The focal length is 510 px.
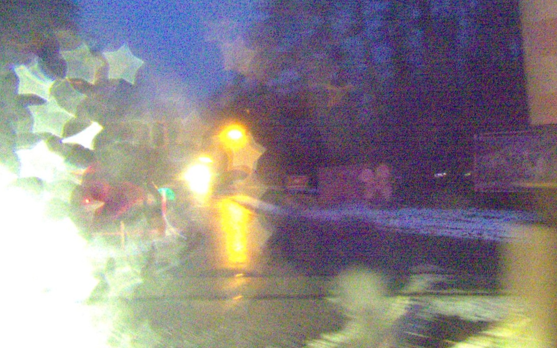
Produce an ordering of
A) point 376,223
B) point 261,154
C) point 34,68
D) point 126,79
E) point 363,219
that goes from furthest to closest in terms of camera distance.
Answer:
point 126,79
point 261,154
point 34,68
point 363,219
point 376,223

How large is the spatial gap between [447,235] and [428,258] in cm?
408

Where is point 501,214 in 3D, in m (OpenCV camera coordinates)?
(7.22, 1.28, 16.43)

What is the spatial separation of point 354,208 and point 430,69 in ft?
49.4

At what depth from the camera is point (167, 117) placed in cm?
1219

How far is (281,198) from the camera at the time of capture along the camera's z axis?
2567 cm

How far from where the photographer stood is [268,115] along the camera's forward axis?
178 ft

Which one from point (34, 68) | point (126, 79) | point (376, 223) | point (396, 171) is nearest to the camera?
point (376, 223)

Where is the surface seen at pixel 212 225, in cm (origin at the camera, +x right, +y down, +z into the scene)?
(-234, 177, 1796)

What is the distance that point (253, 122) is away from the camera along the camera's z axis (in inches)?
2266

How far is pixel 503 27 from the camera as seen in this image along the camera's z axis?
2.96 meters

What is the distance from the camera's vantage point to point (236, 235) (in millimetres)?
14189

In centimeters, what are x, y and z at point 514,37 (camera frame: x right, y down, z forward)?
(137, -77, 295)

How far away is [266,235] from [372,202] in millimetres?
8146

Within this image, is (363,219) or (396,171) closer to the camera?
(363,219)

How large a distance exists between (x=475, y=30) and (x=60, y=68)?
94.4 ft

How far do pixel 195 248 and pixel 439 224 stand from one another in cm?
743

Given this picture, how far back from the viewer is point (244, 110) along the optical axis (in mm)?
57512

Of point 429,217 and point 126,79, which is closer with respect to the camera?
point 429,217

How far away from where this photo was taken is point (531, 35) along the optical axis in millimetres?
2874

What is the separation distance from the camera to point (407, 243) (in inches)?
474

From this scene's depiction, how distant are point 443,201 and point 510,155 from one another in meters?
3.32

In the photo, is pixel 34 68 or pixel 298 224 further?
pixel 34 68
